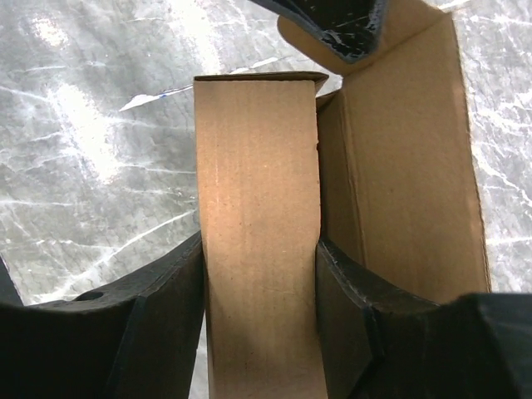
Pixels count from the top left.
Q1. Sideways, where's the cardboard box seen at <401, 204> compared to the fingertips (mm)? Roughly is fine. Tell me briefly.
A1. Around 50mm right.

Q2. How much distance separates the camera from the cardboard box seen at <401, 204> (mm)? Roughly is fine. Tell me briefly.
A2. Close to 112mm.

